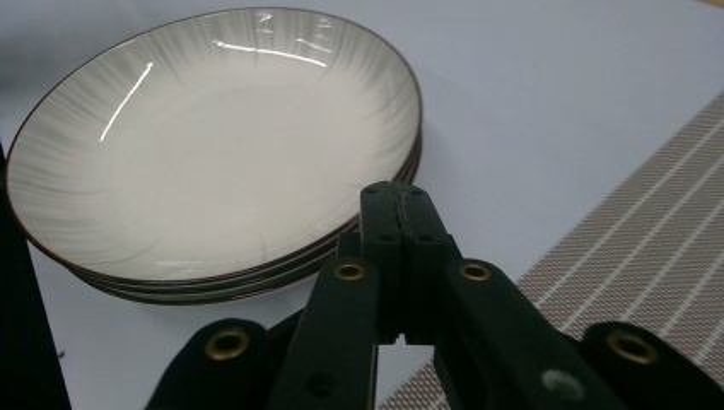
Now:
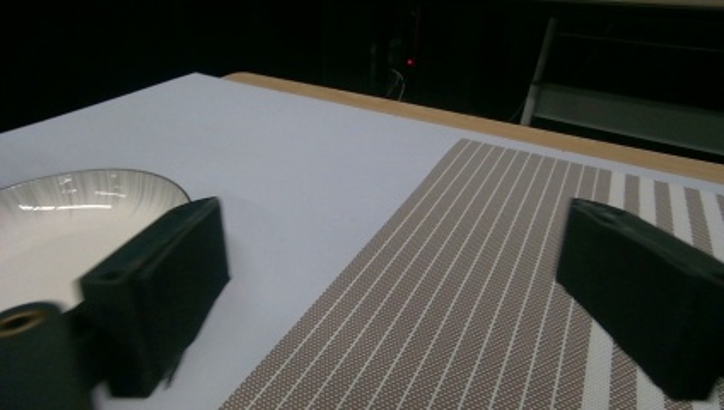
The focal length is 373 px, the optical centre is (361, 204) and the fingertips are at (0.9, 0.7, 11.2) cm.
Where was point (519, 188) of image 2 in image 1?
out of view
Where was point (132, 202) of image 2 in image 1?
[334, 60]
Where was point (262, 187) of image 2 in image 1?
[467, 67]
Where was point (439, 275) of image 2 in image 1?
out of view
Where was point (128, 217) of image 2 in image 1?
[327, 79]
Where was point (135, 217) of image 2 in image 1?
[332, 80]
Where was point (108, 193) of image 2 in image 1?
[310, 44]
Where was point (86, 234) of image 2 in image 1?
[277, 90]
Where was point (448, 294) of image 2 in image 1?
out of view
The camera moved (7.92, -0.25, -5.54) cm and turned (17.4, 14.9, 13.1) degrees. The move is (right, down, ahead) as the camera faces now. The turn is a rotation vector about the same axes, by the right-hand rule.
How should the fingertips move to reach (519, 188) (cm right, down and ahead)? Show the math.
Same point in image 1: out of view, so can't triangulate
Depth ~ 33.2 cm
Right of the camera = (x - centre x) * depth / focal length = (519 - 361) * 33.2 / 373 = 14.1 cm
Down from the camera = (y - centre y) * depth / focal length = (188 - 204) * 33.2 / 373 = -1.4 cm
Offset = (right, down, depth) - fingertips = (14.1, -1.4, 33.2) - (0.9, 0.7, 11.2) = (13.2, -2.1, 22.0) cm
Would closing now pinch that exact spot? no
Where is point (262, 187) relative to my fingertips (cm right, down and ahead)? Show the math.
Same point in image 1: (467, 67)
Lens distortion: small
With the camera's turn undone = (467, 67) rotated by (-17.4, -14.9, -13.1) degrees = (346, 180)
Disparity in x = 346 - 262 = 84 px
Pixels from centre = 346 - 361 = -15 px
Depth = (focal length * move right - pixels from centre * move ahead) / disparity = (373 * 7.92 - (-15) * (-5.54)) / 84 = (2954.16 - 83.1) / 84 = 2871.06 / 84 = 34.2 cm
Right of the camera = (x - centre x) * depth / focal length = (262 - 361) * 34.2 / 373 = -9.1 cm
Down from the camera = (y - centre y) * depth / focal length = (187 - 204) * 34.2 / 373 = -1.6 cm
Offset = (right, down, depth) - fingertips = (-9.1, -1.6, 34.2) - (0.9, 0.7, 11.2) = (-10.0, -2.3, 23.0) cm
Would closing now pinch that exact spot? no
